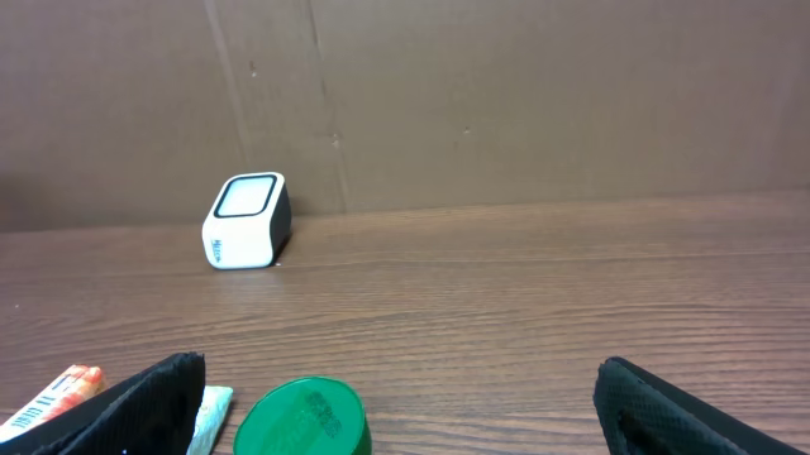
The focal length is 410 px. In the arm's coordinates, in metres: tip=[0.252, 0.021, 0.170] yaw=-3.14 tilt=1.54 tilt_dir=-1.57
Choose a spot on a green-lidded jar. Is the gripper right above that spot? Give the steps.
Green-lidded jar: at (305, 421)
Going straight down, the gripper lands: below the picture
Offset right in the picture ≈ -0.060 m
Offset up in the picture ≈ 0.071 m
Picture right, in the arm's axes = (cos(yaw), sin(yaw)) = (cos(-3.14), sin(-3.14)) = (-1.000, -0.002)
Picture up, in the arm's axes = (-sin(yaw), cos(yaw)) = (0.002, -1.000)
Move = offset right × picture right + offset up × picture up = -0.060 × (-1.000, -0.002) + 0.071 × (0.002, -1.000) = (0.060, -0.071) m
Goal = tip + move = (0.252, 0.021) + (0.060, -0.071) = (0.312, -0.050) m
Length of the move = √(0.060² + (-0.071)²) = 0.093 m
Lined up (within 0.02 m)? 0.093 ≥ 0.02, so no
